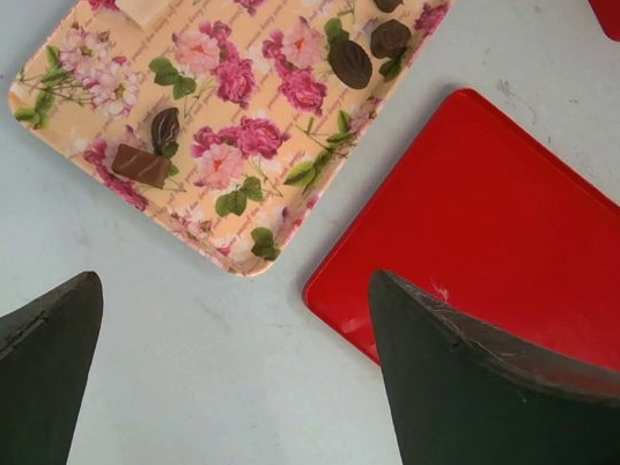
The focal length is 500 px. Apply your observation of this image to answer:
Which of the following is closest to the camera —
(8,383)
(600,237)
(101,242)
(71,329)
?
(8,383)

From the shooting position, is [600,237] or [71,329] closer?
[71,329]

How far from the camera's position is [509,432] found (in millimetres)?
78

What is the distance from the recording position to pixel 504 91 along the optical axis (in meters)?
0.396

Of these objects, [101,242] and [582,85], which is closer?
[101,242]

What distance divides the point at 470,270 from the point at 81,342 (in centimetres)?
30.6

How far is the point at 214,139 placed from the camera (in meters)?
0.342

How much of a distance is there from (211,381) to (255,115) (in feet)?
0.613

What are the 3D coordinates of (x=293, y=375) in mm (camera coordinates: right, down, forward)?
(-13, 98, 345)

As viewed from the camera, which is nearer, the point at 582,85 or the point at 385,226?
the point at 385,226

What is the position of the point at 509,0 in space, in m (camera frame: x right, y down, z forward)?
(0.153, -0.180, 0.403)

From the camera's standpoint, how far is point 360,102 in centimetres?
36.7

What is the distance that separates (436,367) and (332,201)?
26.3 cm

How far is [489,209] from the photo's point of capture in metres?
0.382

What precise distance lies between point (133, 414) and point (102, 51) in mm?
251

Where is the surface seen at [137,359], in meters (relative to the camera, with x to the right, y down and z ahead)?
(-0.116, 0.085, 0.324)

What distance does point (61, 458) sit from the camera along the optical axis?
110 mm

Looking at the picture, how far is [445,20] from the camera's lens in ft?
1.281

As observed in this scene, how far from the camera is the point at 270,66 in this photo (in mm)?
354

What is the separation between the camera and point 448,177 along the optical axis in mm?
377

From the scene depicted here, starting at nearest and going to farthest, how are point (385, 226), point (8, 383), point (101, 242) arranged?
point (8, 383) → point (101, 242) → point (385, 226)

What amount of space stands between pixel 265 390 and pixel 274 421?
0.072ft

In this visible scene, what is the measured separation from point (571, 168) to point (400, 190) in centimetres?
13.7
